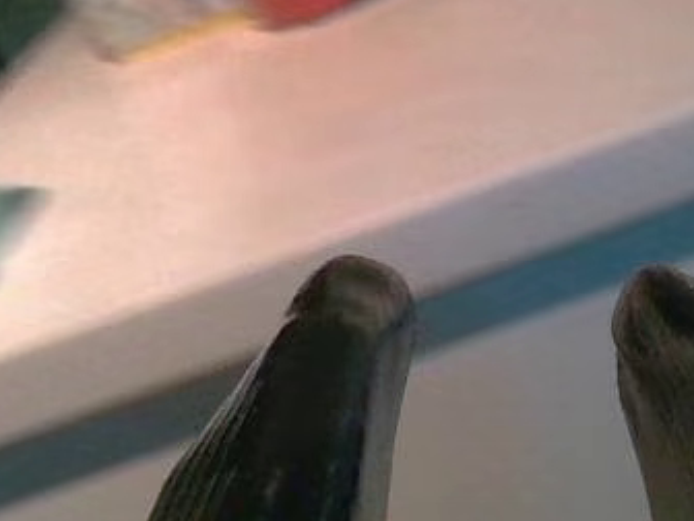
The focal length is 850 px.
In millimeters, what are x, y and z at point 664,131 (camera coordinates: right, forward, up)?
(109, 277, 44)

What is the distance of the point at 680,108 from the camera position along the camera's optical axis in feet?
0.914

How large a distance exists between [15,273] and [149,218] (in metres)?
0.059

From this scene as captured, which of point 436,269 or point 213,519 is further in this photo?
point 436,269

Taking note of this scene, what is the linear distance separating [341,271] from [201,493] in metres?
0.034

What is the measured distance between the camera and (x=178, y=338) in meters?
0.307

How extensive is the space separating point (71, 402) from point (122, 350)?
0.094ft

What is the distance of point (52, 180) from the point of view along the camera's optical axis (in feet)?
1.533

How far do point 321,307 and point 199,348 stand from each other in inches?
9.18

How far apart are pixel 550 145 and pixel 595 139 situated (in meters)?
0.017

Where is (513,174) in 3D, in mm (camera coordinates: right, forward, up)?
(58, 285, 30)

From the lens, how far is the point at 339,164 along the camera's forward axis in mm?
347

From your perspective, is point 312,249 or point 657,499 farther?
point 312,249

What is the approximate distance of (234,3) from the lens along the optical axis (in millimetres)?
656

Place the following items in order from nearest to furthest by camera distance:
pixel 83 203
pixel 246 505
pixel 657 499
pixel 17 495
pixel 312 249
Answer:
pixel 246 505
pixel 657 499
pixel 312 249
pixel 17 495
pixel 83 203

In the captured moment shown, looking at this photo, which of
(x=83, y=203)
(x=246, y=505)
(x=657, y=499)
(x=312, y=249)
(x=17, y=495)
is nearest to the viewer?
(x=246, y=505)

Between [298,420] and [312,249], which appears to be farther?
[312,249]

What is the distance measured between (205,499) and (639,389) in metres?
0.053

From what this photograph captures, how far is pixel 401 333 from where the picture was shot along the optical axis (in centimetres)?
9.3

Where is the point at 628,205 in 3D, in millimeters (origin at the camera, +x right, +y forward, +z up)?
(101, 289, 19)

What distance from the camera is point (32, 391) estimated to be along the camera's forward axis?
1.025 feet

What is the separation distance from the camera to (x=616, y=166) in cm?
28.2

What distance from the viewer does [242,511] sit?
0.204ft
